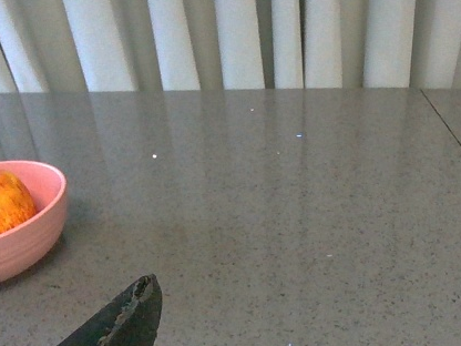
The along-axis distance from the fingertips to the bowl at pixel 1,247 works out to 16cm.
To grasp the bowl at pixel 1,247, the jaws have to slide left.
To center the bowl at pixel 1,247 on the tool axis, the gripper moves 21cm to the left and 12cm down.
